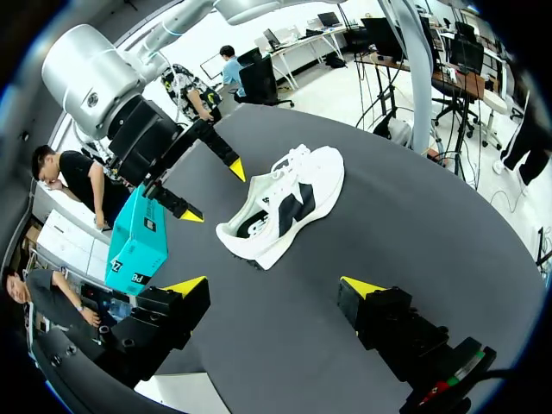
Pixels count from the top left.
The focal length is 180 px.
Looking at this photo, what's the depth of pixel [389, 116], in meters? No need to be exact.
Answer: Estimated at 0.74 meters.
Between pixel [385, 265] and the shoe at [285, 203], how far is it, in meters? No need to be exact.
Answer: Around 0.20 meters.
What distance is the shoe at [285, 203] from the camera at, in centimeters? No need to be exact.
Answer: It's roughly 30 centimeters from the lens.
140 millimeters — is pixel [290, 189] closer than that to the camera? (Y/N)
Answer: N.
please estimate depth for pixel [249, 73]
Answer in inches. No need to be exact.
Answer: It's roughly 64 inches from the lens.
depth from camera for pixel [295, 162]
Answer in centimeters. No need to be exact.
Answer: 32 centimeters or so.
